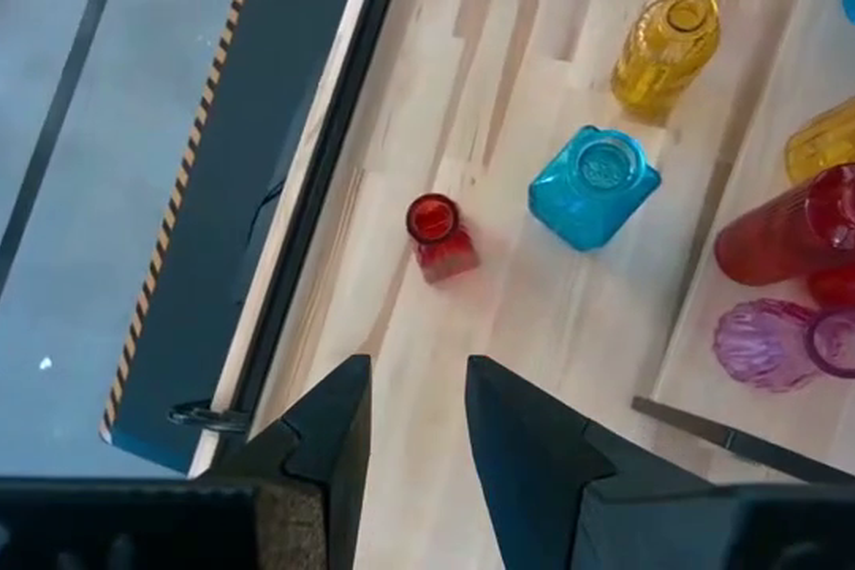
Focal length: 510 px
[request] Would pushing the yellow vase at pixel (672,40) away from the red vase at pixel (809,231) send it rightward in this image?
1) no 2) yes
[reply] 1
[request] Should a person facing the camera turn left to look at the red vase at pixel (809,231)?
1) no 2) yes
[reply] 2
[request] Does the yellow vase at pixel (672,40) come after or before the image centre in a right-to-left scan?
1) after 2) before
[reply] 2
